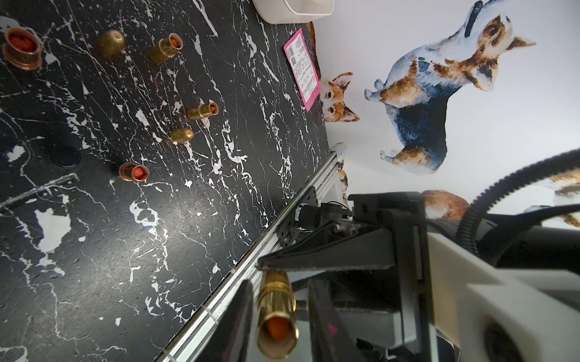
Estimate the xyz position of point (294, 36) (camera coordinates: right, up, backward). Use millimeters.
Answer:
(28, 332, -511)

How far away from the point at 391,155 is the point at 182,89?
0.611 m

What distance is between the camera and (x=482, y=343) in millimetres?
71

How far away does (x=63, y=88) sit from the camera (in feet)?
0.677

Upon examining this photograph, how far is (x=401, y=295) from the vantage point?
0.373 feet

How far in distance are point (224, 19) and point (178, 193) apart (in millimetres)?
292

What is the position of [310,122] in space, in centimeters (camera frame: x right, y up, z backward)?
(8.1, 15.0, -60.1)

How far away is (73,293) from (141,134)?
0.595 ft

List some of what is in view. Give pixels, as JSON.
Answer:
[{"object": "lipstick", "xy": [275, 304]}]

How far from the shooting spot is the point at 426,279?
0.122m

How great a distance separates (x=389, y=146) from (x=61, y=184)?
719mm

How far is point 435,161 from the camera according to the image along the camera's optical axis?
0.590 meters

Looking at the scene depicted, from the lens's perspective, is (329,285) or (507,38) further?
(507,38)

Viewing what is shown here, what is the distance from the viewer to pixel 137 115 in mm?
258

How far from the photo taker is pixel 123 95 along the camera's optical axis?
24.6 centimetres

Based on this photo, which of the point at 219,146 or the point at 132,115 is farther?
the point at 219,146

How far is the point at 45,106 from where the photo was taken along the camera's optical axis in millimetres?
198

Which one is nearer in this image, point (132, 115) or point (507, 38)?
point (132, 115)
